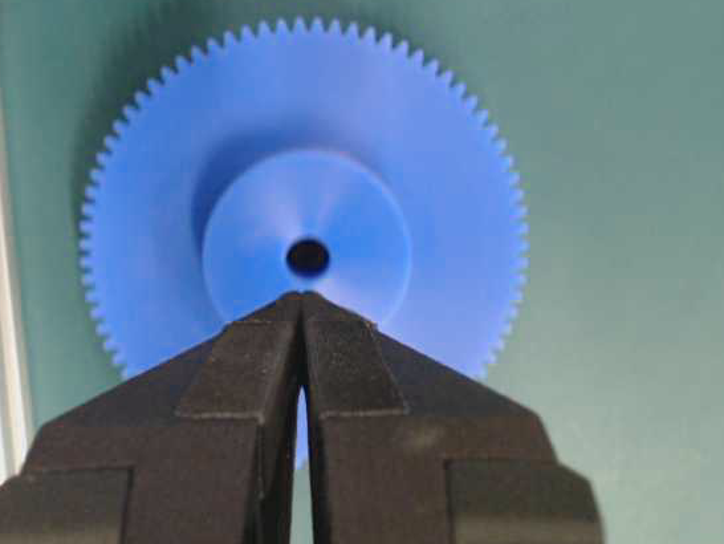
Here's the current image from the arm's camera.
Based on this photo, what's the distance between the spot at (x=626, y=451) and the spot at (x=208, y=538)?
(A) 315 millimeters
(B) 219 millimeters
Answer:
B
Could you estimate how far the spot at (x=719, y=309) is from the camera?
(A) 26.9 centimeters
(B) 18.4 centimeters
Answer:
A
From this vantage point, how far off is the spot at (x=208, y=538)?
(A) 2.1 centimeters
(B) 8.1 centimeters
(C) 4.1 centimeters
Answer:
B
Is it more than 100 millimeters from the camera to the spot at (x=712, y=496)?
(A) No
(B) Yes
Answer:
B
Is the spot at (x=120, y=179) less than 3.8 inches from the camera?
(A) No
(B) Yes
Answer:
A
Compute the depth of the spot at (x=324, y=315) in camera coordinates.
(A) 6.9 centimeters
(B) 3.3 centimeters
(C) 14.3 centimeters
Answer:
C
